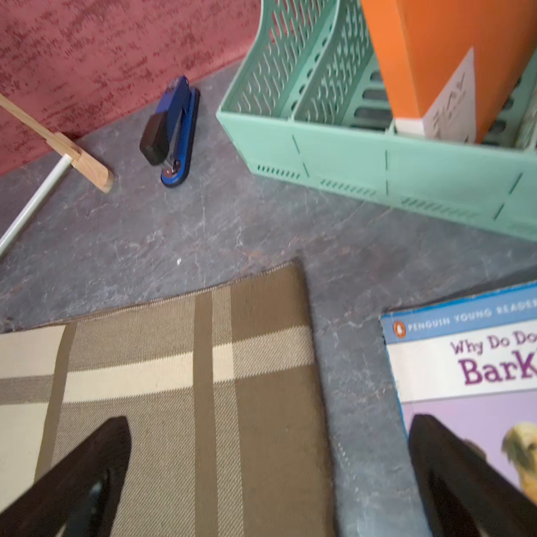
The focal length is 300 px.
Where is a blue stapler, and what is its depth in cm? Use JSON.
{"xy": [170, 129], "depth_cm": 38.9}
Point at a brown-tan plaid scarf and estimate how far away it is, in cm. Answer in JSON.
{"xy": [200, 364], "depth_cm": 29.9}
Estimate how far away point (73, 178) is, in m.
0.509
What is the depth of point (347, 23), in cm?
28.5
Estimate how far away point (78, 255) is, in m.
0.437
